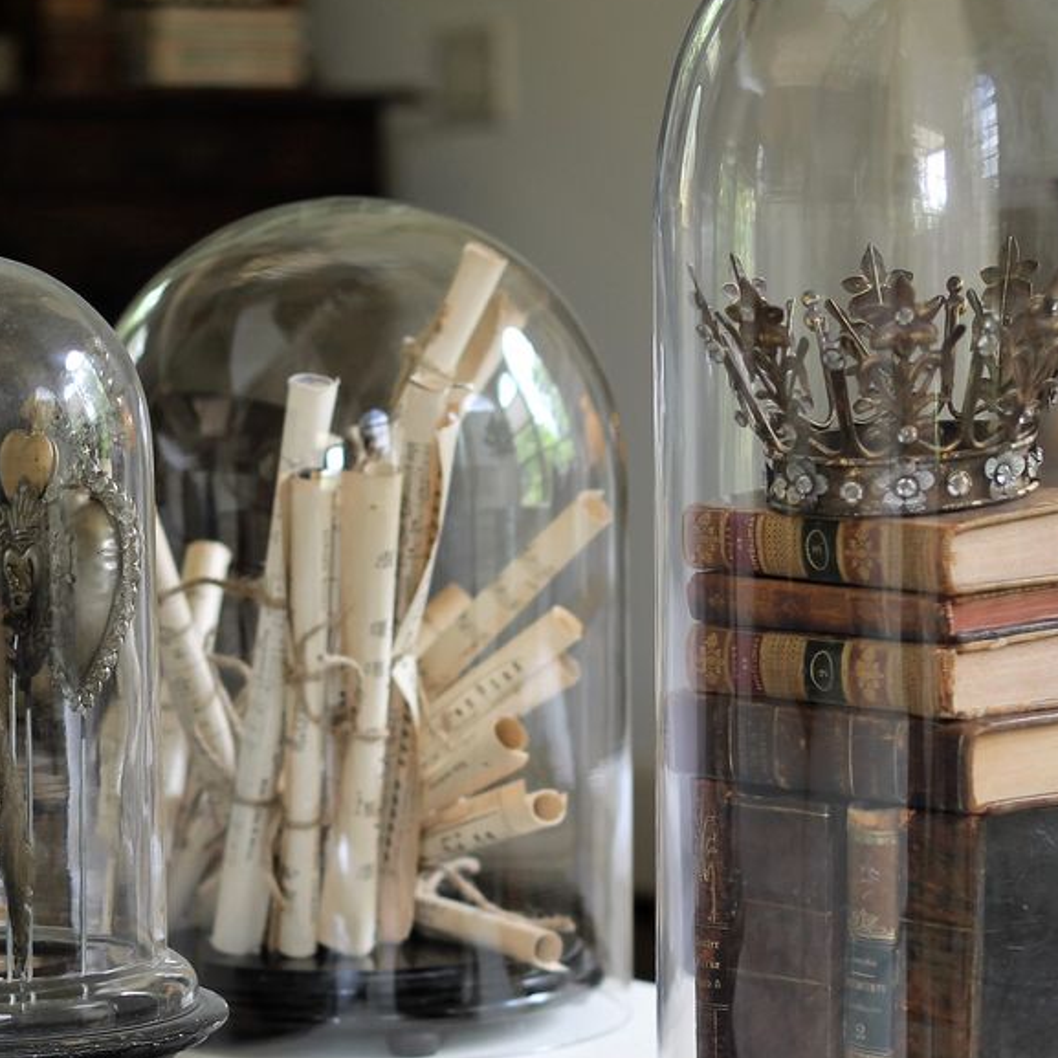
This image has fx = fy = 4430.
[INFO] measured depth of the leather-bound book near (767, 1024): 1.71 meters
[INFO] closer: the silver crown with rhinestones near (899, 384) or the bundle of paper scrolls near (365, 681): the silver crown with rhinestones
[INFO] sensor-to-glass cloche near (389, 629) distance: 2.10 meters
